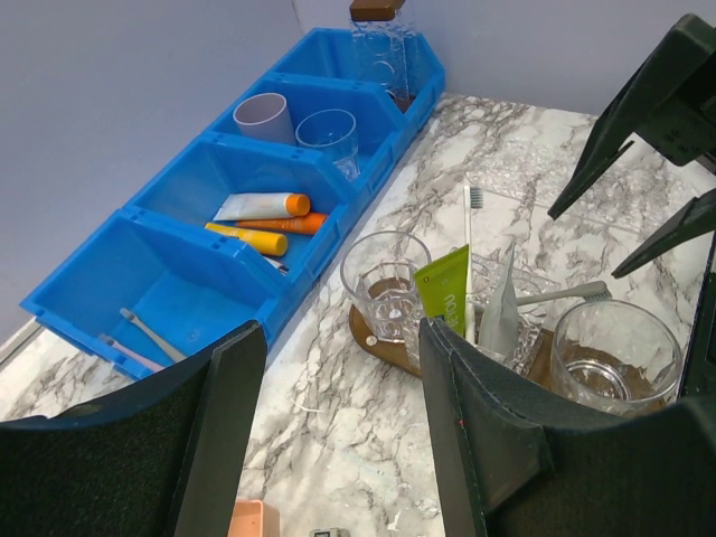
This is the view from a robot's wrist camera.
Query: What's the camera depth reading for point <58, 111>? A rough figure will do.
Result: 56 cm
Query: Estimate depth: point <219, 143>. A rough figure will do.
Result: 58 cm
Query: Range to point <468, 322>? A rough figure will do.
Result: 36 cm
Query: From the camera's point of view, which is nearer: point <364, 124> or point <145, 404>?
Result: Point <145, 404>
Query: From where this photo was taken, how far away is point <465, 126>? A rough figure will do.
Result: 68 cm
